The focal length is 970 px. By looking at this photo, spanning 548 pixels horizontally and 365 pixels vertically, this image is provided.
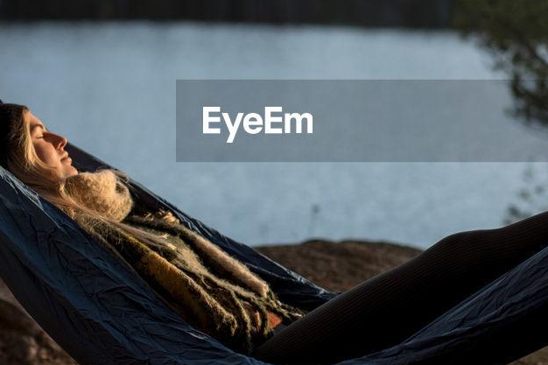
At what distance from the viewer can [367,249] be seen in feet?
11.3

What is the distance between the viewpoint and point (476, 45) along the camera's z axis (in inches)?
204

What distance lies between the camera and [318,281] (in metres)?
3.09

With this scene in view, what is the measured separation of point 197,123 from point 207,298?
27.6 feet

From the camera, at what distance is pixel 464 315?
150cm

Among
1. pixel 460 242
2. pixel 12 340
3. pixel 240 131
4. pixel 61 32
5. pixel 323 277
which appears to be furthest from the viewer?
pixel 61 32

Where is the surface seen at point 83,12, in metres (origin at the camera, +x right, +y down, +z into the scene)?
(-3.72, -3.33, 19.18)

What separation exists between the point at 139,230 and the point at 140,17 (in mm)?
16679

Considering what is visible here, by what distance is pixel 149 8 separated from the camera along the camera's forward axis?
65.5 feet

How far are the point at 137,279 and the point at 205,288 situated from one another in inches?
5.5

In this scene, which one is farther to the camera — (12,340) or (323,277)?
(323,277)

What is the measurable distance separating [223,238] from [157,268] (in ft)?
1.49

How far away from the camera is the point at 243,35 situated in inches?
613

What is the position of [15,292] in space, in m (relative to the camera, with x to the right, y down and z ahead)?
(-0.46, 0.19, 1.78)

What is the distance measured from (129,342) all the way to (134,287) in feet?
0.33

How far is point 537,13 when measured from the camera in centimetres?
489

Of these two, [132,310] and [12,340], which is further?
[12,340]

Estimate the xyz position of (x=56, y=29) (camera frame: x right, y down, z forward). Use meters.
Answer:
(-3.68, -2.61, 16.68)

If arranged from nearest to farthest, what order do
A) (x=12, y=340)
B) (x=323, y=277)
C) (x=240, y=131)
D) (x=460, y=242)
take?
(x=460, y=242), (x=12, y=340), (x=323, y=277), (x=240, y=131)

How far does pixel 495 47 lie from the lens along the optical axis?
198 inches

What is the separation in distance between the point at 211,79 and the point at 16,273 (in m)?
10.3

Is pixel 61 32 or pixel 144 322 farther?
pixel 61 32

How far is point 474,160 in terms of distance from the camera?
323 inches
